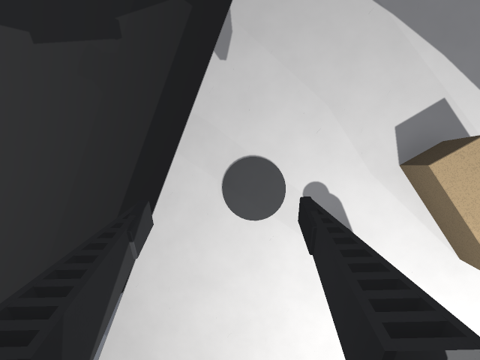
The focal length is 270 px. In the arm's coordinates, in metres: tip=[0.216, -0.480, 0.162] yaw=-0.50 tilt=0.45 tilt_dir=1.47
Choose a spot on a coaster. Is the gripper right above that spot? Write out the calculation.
Coaster: at (253, 188)
Going straight down, the gripper lands at: (264, 184)
Gap right in the image ~ -0.016 m
Gap up in the image ~ -0.006 m
Image right, in the arm's axes = (cos(yaw), sin(yaw)) = (cos(-0.50), sin(-0.50)) = (0.878, -0.479)
Image up, in the arm's axes = (-sin(yaw), cos(yaw)) = (0.479, 0.878)
Move = gap right * image right + gap up * image up = -0.016 * (0.878, -0.479) + (-0.006) * (0.479, 0.878) = (-0.017, 0.002) m
Target = tip + move = (0.216, -0.480) + (-0.017, 0.002) = (0.199, -0.478) m
Length of the move = sqrt((-0.017)**2 + 0.002**2) = 0.017 m
Lined up (within 0.02 m)? 0.017 < 0.02, so yes
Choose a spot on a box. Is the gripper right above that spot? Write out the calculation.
Box: at (451, 192)
Going straight down, the gripper lands at: (264, 184)
Gap right in the image ~ 0.213 m
Gap up in the image ~ -0.007 m
Image right, in the arm's axes = (cos(yaw), sin(yaw)) = (cos(-0.50), sin(-0.50)) = (0.878, -0.479)
Image up, in the arm's axes = (-sin(yaw), cos(yaw)) = (0.479, 0.878)
Move = gap right * image right + gap up * image up = 0.213 * (0.878, -0.479) + (-0.007) * (0.479, 0.878) = (0.184, -0.108) m
Target = tip + move = (0.216, -0.480) + (0.184, -0.108) = (0.400, -0.588) m
Length of the move = sqrt(0.184**2 + (-0.108)**2) = 0.213 m
Lined up (within 0.02 m)? 0.213 >= 0.02, so no
